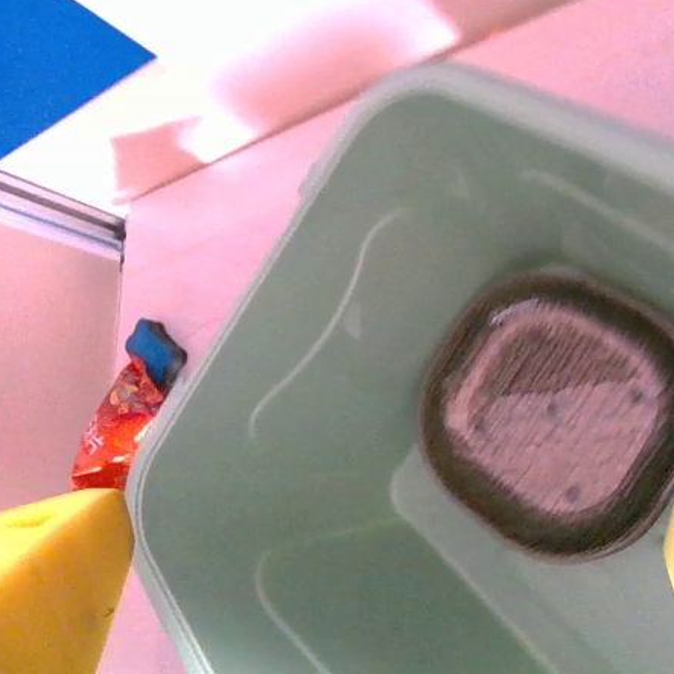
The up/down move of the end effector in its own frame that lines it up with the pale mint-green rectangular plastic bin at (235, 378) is 0.083 m down.
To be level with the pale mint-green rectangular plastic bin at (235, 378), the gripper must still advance 0.167 m.
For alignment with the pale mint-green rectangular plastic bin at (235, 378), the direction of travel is left.
